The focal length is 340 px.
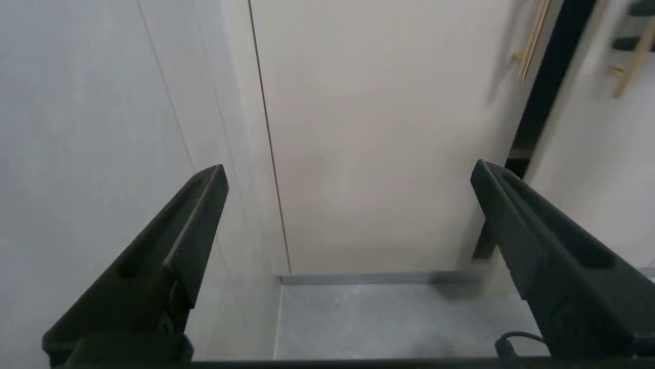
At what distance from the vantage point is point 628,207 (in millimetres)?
759

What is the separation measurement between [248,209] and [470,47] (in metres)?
0.465

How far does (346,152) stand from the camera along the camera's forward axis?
659 millimetres

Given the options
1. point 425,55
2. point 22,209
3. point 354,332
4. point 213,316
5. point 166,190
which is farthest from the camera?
point 354,332

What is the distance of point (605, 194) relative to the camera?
742 mm

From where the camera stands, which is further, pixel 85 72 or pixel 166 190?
pixel 166 190

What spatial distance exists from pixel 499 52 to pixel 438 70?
0.101 metres

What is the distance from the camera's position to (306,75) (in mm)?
558

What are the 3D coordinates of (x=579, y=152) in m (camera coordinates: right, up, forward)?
(0.509, 0.075, 0.668)

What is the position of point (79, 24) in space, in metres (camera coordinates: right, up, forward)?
(-0.172, 0.115, 0.230)

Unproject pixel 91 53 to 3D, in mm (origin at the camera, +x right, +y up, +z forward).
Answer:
(-171, 98, 240)

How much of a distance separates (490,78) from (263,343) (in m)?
0.652

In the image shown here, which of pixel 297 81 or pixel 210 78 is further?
pixel 297 81

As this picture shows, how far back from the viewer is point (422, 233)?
0.824m

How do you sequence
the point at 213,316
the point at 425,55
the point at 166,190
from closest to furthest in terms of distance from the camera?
the point at 166,190
the point at 213,316
the point at 425,55

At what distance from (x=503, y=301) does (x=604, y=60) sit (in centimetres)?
59.0

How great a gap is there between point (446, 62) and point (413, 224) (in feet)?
1.270

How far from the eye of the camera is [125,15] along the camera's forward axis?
27.8cm

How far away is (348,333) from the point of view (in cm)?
78.2

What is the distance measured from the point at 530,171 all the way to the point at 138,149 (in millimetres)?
716

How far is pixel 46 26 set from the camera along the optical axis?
0.672ft

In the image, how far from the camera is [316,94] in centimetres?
58.1

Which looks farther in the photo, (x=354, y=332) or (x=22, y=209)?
(x=354, y=332)
